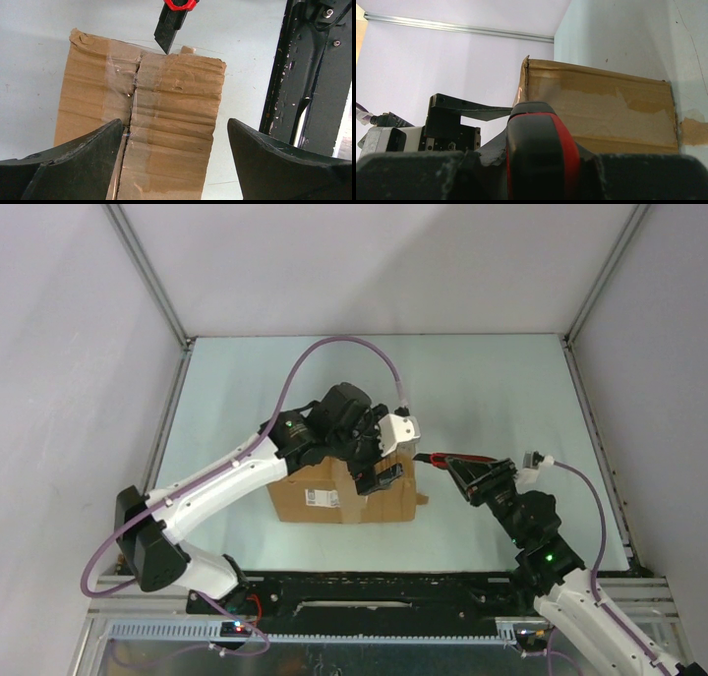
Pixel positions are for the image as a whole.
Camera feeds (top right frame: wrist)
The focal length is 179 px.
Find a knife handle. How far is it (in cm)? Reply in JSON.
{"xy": [538, 146], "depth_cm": 5.9}
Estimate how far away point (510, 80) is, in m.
0.940
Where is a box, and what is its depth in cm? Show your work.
Pixel: (605, 104)
Edges: (516, 95), (676, 125)
Apparent size = sqrt((676 - 516)^2 + (125 - 95)^2) = 163 px
Actual size ≈ 20.7 cm
Distance = focal length * actual size / apparent size = 179 * 20.7 / 163 = 22.7 cm
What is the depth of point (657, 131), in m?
0.218
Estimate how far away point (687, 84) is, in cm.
22.0
